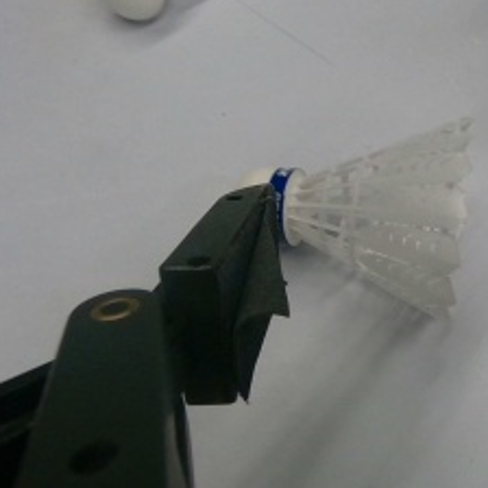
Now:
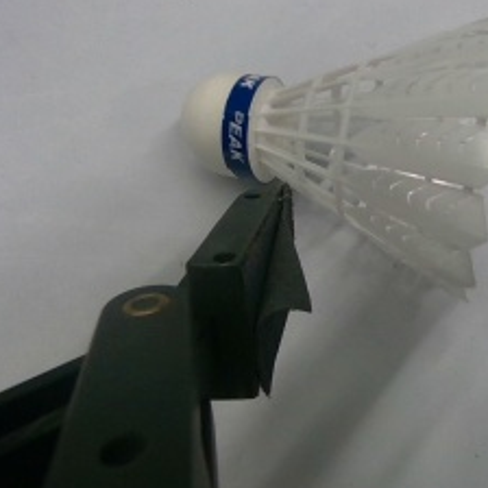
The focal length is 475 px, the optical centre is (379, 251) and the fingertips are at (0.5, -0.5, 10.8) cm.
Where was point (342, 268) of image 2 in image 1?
[352, 311]
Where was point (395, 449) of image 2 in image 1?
[399, 455]
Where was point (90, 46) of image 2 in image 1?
[159, 155]
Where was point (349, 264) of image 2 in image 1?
[358, 308]
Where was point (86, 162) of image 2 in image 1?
[152, 237]
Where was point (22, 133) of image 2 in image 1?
[106, 218]
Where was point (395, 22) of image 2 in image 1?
[385, 129]
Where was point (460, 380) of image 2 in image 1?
[451, 397]
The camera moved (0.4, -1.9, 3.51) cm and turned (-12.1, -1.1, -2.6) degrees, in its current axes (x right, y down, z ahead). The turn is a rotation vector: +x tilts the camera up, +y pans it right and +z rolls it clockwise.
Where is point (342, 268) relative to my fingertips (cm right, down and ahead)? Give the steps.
Same point in image 1: (352, 311)
Lens distortion: small
Without the rotation = (352, 311) rotated by (12.1, 1.1, 2.6) degrees = (361, 209)
Disparity in y = 209 − 268 = -59 px
Pixels from centre = 209 − 251 = -42 px
Depth = (focal length × move down − pixels from centre × move ahead) / disparity = (475 × (-1.9) − (-42) × 3.51) / (-59) = (-902.5 − (-147.42)) / (-59) = -755.08 / (-59) = 12.8 cm
Right of the camera = (x − centre x) × depth / focal length = (342 − 379) × 12.8 / 475 = -1.0 cm
Down from the camera = (y − centre y) × depth / focal length = (268 − 251) × 12.8 / 475 = 0.5 cm
From the fingertips = (right, down, depth) − fingertips = (-1.0, 0.5, 12.8) − (0.5, -0.5, 10.8) = (-1.5, 1.0, 2.0) cm
Between the fingers? no
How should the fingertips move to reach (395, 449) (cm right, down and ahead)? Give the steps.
Same point in image 1: (399, 455)
Lens distortion: small
Without the rotation = (399, 455) rotated by (12.1, 1.1, 2.6) degrees = (400, 346)
Disparity in y = 346 − 449 = -103 px
Pixels from centre = 346 − 251 = 95 px
Depth = (focal length × move down − pixels from centre × move ahead) / disparity = (475 × (-1.9) − 95 × 3.51) / (-103) = (-902.5 − 333.45) / (-103) = -1235.95 / (-103) = 12.0 cm
Right of the camera = (x − centre x) × depth / focal length = (395 − 379) × 12.0 / 475 = 0.4 cm
Down from the camera = (y − centre y) × depth / focal length = (449 − 251) × 12.0 / 475 = 5.0 cm
From the fingertips = (right, down, depth) − fingertips = (0.4, 5.0, 12.0) − (0.5, -0.5, 10.8) = (-0.1, 5.5, 1.2) cm
Between the fingers? no
